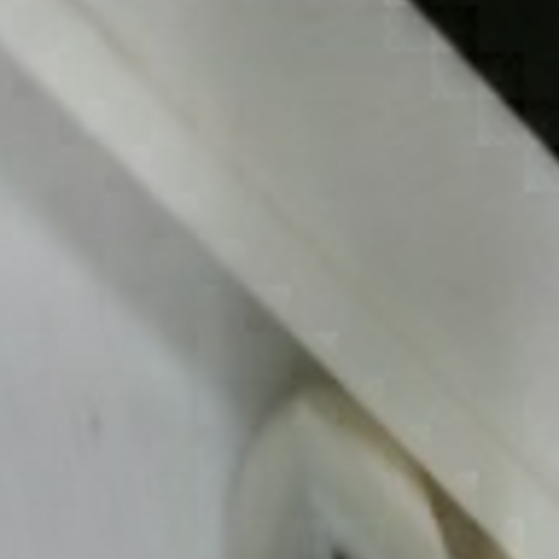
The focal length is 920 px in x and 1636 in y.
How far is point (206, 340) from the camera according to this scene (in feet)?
0.469

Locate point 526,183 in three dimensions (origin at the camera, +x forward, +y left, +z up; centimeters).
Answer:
(11.3, -3.1, 0.7)

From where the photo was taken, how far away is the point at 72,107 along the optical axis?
11.5 centimetres

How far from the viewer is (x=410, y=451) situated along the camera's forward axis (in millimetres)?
118

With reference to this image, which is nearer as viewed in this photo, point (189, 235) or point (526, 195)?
point (526, 195)

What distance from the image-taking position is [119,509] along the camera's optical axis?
14.6cm

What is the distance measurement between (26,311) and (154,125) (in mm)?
40

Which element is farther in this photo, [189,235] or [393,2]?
[189,235]

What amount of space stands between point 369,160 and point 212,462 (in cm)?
4.5

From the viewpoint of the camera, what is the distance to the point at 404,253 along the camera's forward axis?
0.114 meters

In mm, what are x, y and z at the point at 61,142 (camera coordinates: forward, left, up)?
(141, 32, 11)

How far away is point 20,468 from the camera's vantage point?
0.478 feet

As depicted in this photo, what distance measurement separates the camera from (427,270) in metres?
0.114

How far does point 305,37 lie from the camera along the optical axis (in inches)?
4.42

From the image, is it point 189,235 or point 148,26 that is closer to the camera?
point 148,26

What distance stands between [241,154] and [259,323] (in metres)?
0.031

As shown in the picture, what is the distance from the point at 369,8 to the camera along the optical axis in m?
0.112

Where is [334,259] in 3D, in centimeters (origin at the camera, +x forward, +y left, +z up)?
(11.5, -0.7, 0.1)

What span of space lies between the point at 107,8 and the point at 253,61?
0.69 inches
